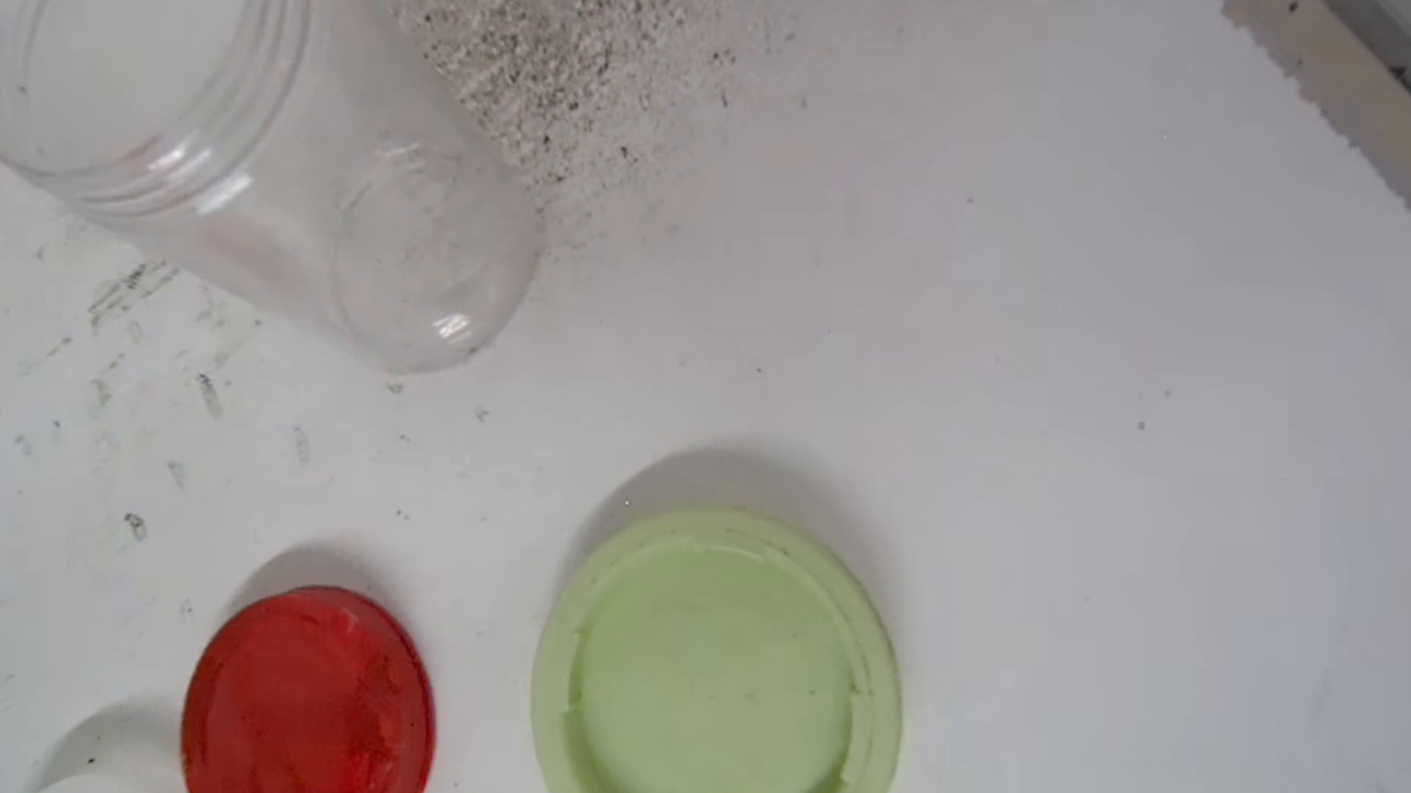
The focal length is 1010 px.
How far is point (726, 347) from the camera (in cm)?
24.8
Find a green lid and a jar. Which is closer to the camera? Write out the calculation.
Green lid: at (712, 688), depth ≈ 22.5 cm
Jar: at (183, 69), depth ≈ 16.1 cm
Depths: 16.1 < 22.5
Closer to the camera: jar
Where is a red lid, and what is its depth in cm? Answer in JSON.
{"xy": [303, 732], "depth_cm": 24.2}
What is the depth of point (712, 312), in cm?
25.0
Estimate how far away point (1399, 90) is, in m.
0.239
